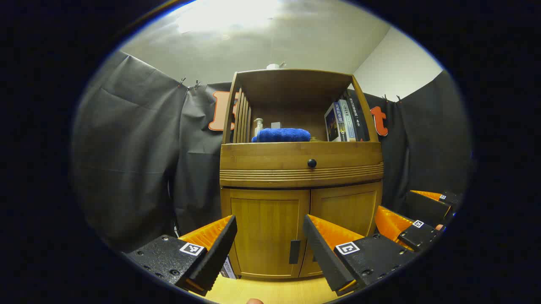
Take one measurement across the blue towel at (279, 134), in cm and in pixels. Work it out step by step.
True size ≈ 17.2 cm
Endpoints: (256, 135), (310, 134)
Apparent size = √((310 − 256)² + (135 − 134)²) = 54 px
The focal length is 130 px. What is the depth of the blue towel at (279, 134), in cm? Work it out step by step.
Distance = focal length × true size ÷ apparent size = 130 × 17.2 ÷ 54 = 41.4 cm
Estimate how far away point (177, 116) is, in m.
0.716
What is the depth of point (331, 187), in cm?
35.6
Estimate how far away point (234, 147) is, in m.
0.401
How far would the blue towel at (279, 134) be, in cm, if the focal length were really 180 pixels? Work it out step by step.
Distance = focal length × true size ÷ apparent size = 180 × 17.2 ÷ 54 = 57.3 cm
